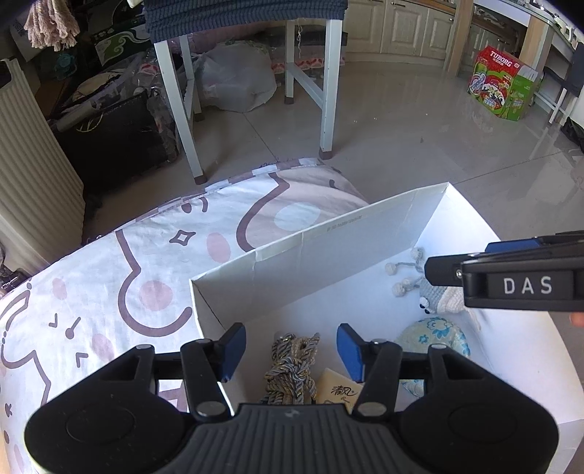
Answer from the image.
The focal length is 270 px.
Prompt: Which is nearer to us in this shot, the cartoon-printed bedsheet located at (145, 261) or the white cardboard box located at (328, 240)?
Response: The white cardboard box.

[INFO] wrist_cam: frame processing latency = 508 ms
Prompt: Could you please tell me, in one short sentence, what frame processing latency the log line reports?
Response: The reported frame processing latency is 508 ms.

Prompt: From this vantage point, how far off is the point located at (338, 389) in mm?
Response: About 220 millimeters.

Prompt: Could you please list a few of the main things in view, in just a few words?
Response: White box, braided brown item, printed cloth, backpack, gripper

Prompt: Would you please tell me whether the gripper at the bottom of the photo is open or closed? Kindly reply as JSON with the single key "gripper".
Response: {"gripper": "open"}

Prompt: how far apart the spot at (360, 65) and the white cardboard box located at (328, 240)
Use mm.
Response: About 1423 millimeters.

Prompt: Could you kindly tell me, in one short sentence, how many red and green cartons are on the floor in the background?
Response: There is one red and green carton on the floor.

